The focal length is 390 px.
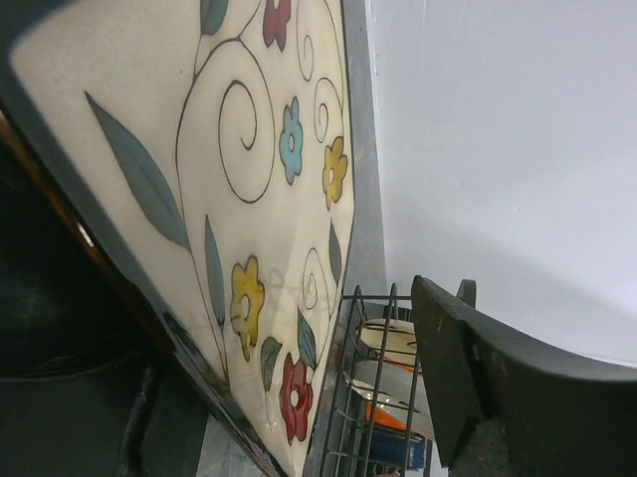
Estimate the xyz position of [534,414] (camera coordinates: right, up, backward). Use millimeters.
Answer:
(34, -29, -63)

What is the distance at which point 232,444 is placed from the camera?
0.182 m

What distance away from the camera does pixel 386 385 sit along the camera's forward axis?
35.5 centimetres

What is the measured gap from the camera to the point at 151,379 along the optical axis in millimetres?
83

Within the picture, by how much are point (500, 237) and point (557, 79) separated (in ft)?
0.999

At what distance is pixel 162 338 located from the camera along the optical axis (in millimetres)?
91

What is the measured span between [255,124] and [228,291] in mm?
63

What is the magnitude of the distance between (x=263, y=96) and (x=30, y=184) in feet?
0.303

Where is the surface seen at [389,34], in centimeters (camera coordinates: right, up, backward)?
(6.4, 20.3, -38.1)

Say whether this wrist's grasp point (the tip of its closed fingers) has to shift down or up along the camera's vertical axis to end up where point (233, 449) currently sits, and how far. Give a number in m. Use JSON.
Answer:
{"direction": "down", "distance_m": 0.081}

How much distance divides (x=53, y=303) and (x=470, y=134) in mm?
474

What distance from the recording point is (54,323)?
0.087 m

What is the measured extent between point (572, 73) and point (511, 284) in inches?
19.14

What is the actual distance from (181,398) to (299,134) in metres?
0.132

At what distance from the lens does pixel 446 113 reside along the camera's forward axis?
0.451 metres

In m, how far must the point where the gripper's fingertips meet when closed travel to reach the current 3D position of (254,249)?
0.030

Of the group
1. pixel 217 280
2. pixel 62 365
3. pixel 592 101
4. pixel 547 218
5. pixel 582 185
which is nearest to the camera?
pixel 62 365

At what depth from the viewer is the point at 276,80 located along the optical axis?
0.525 ft

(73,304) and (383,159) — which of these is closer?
(73,304)

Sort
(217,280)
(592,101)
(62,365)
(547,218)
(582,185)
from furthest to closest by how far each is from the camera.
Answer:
(547,218) > (582,185) > (592,101) > (217,280) > (62,365)

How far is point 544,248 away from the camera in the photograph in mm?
643

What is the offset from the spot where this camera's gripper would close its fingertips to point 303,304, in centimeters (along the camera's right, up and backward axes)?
(-1.0, -1.7, -6.5)

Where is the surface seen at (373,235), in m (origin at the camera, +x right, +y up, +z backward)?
(0.069, 0.007, -0.546)

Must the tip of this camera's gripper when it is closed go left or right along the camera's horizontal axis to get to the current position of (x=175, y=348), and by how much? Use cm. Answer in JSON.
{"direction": "left", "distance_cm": 3.5}

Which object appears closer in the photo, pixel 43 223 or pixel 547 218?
pixel 43 223

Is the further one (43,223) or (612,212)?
(612,212)

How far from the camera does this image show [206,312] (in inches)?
4.76
